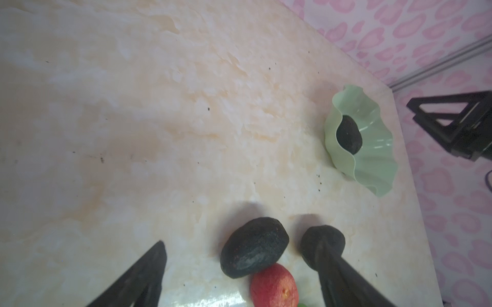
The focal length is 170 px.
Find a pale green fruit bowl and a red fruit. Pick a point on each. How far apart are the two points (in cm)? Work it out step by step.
Pale green fruit bowl: pixel (371, 166), depth ≈ 37.6 cm
Red fruit: pixel (272, 289), depth ≈ 20.1 cm
Offset in the image plane ≈ 27.7 cm
Depth offset = 37.6 - 20.1 = 17.5 cm
Total distance = sqrt(offset in the image plane^2 + depth offset^2) = sqrt(27.7^2 + 17.5^2) = 32.8 cm
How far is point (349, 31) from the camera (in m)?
0.531
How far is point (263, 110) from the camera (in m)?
0.314
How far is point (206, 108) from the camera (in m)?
0.257
